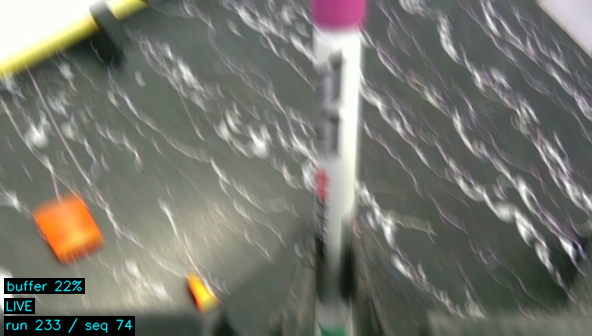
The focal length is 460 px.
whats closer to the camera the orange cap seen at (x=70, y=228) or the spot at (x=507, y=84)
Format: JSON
{"value": "orange cap seen at (x=70, y=228)"}
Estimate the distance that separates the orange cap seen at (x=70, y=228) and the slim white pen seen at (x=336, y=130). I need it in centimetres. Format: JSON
{"value_cm": 24.2}
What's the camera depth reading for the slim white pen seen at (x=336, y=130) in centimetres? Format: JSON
{"value_cm": 9.7}
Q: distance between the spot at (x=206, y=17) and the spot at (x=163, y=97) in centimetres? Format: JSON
{"value_cm": 9.6}
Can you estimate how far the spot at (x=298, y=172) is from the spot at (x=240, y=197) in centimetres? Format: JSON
{"value_cm": 5.5}
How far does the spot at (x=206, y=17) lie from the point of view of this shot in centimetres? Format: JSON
{"value_cm": 41.5}
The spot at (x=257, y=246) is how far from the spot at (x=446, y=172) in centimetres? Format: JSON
{"value_cm": 20.8}
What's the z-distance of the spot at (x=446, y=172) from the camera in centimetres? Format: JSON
{"value_cm": 43.7}
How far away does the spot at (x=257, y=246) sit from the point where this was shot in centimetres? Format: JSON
{"value_cm": 33.7}
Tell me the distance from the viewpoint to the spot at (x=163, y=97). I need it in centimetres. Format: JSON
{"value_cm": 36.4}
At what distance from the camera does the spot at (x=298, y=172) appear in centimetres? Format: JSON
{"value_cm": 37.8}
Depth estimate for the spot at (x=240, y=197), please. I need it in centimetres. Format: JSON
{"value_cm": 35.0}
